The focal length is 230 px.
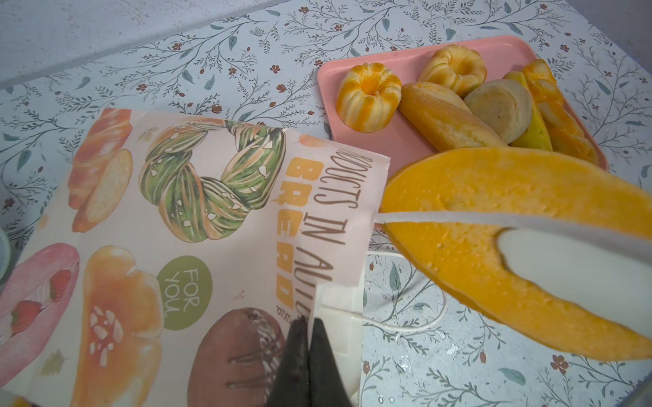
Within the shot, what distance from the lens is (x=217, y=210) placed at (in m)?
0.142

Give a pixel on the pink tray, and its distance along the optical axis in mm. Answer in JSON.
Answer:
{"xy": [395, 144], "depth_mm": 340}

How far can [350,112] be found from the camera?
324 millimetres

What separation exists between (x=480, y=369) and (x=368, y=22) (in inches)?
20.57

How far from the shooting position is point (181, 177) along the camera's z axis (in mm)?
152

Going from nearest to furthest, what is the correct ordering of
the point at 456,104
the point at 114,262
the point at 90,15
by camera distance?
the point at 114,262, the point at 456,104, the point at 90,15

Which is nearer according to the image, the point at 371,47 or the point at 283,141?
the point at 283,141

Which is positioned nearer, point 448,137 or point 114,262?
point 114,262

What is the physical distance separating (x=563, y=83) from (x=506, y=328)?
1.331ft

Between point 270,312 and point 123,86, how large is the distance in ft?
1.423

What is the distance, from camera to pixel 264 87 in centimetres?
37.0

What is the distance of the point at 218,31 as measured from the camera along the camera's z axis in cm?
40.8

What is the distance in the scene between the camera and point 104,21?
37.9 centimetres

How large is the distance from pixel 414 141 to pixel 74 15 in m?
0.557

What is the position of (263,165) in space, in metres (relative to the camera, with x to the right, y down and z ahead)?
(-0.028, -0.022, 0.147)

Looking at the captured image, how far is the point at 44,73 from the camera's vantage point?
376 millimetres

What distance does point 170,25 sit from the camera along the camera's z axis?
0.420 m

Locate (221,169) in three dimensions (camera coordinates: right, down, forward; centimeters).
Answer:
(-5.6, -2.0, 15.1)
